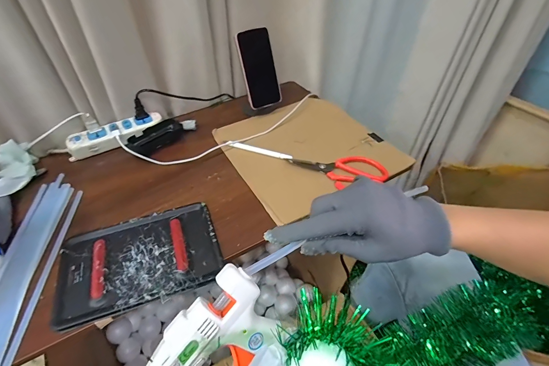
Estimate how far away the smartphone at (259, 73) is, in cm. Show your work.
Edges: (250, 29), (266, 108)
Physical size across the line of sight ≈ 16.7 cm
Size in the image = sqrt((266 - 250)^2 + (108 - 29)^2) = 81 px
Focal length ≈ 290 px
Distance from the camera = focal length * physical size / size in the image = 290 * 16.7 / 81 = 59.8 cm
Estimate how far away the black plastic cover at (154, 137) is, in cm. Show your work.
Edges: (131, 150), (181, 124)
Physical size across the line of sight ≈ 11.7 cm
Size in the image = sqrt((181 - 131)^2 + (150 - 124)^2) = 56 px
Distance from the camera = focal length * physical size / size in the image = 290 * 11.7 / 56 = 60.6 cm
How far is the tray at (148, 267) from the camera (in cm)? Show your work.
Edges: (55, 290), (218, 240)
Physical size across the line of sight ≈ 23.9 cm
Size in the image = sqrt((218 - 55)^2 + (290 - 240)^2) = 170 px
Distance from the camera = focal length * physical size / size in the image = 290 * 23.9 / 170 = 40.8 cm
